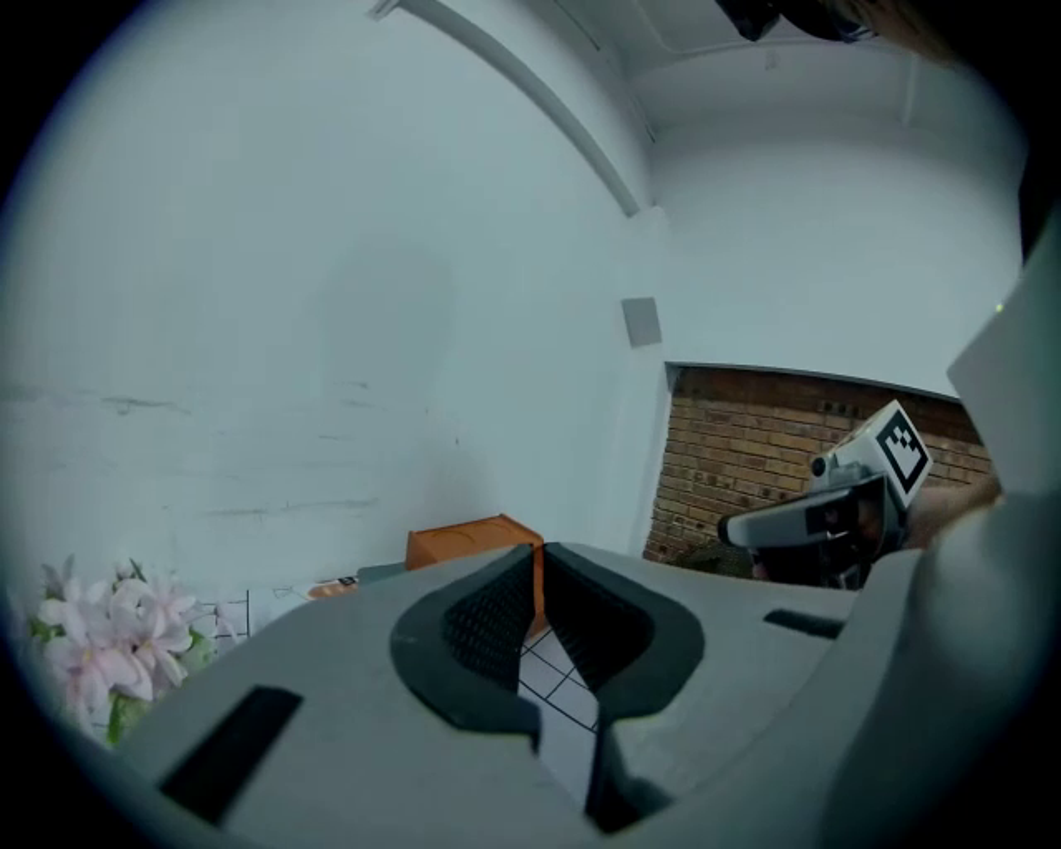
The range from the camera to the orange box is 39.8 cm.
